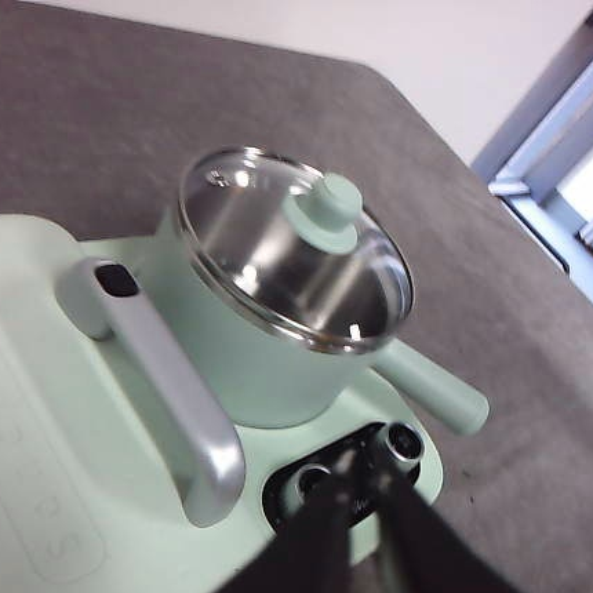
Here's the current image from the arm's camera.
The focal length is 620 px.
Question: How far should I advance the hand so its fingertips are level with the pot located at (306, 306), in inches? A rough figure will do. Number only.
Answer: 8

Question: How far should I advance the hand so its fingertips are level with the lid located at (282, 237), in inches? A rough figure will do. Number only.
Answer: 10

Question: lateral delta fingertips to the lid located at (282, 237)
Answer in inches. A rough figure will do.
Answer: left: 2

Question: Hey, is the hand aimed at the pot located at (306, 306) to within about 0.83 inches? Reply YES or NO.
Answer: NO

